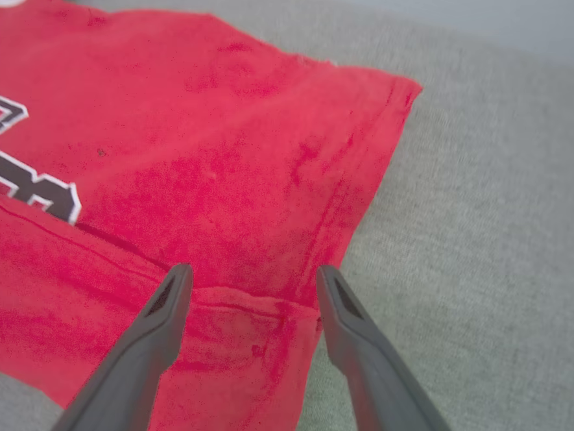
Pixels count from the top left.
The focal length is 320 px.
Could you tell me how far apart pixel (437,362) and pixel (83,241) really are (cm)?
18.0cm

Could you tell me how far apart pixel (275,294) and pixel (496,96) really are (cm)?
19.7cm

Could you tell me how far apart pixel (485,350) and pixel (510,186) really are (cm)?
9.3cm

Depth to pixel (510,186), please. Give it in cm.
19.5cm

